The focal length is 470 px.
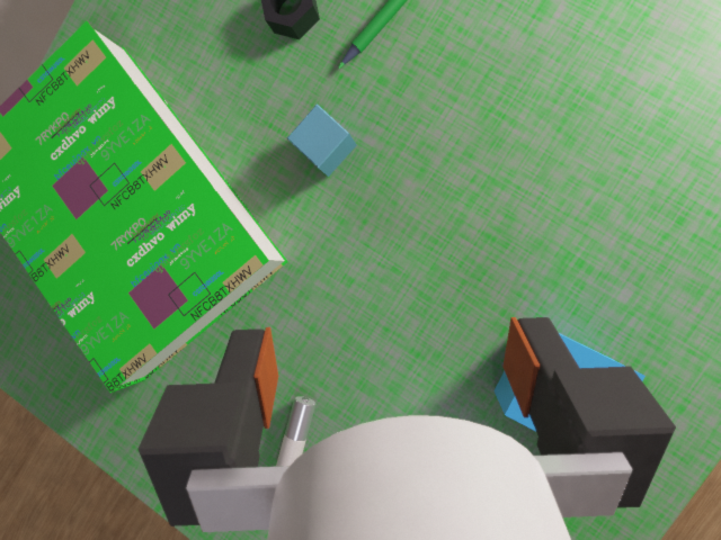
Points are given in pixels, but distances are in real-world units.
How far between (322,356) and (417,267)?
0.08 m

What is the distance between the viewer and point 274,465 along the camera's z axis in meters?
0.31

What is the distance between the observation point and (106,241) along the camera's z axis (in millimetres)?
295

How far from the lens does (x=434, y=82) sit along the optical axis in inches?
11.70

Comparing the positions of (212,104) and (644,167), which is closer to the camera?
(644,167)

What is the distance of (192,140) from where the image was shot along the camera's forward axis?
1.058ft

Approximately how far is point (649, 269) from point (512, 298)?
3.12 inches

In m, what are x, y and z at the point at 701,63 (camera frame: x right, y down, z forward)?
(0.196, -0.119, 0.272)

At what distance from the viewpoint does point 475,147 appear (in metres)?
0.29

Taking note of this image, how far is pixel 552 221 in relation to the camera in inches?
11.22

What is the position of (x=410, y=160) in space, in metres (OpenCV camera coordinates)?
(0.032, -0.070, 0.299)

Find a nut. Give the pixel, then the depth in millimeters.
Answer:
[293, 21], 295 millimeters

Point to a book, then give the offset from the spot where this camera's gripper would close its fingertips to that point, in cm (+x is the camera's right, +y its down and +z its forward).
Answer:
(121, 212), offset (-16.0, -6.4, 12.0)

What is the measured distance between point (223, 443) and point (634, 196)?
26.6cm

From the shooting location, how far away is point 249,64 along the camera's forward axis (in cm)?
31.8

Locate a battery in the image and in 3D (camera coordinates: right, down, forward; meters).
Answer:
(296, 430), at (-0.040, 0.101, 0.296)

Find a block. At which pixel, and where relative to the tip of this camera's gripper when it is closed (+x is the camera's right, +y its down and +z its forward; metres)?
(322, 140), offset (-0.034, -0.106, 0.107)

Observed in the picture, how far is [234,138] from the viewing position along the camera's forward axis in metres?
0.32

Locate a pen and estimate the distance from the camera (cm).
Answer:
(372, 29), 29.5 cm

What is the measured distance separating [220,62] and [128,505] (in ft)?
4.15
